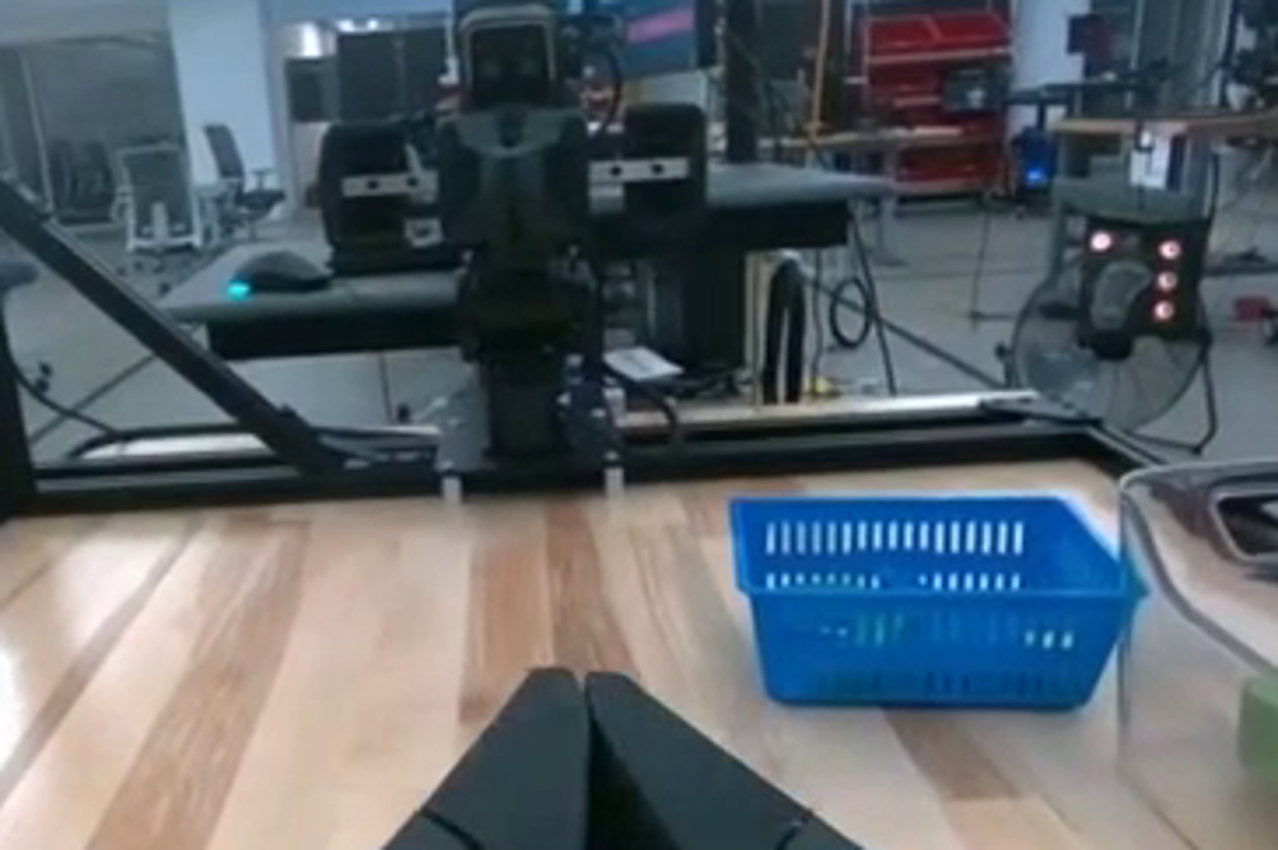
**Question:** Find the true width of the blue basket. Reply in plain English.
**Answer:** The blue basket is roughly 13.8 cm across.

